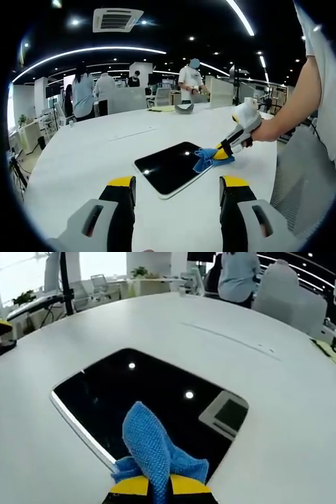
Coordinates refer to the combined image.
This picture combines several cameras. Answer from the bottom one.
The distance between the lens and the spot at x=136, y=467 is 0.112 m.
The spot at x=242, y=458 and the blue cloth at pixel x=153, y=441 are 0.097 m apart.
The distance from the camera to the blue cloth at pixel x=153, y=441 is 0.107 m.
The Euclidean distance from the spot at x=11, y=434 to the spot at x=260, y=433 measures 0.310 m.
In this image, the depth of the spot at x=149, y=453 is roughly 0.100 m.
The segment joining the spot at x=149, y=453 and the spot at x=189, y=336 has a length of 0.311 m.
From the viewpoint of this photo, the spot at x=11, y=434 is 0.135 m away.
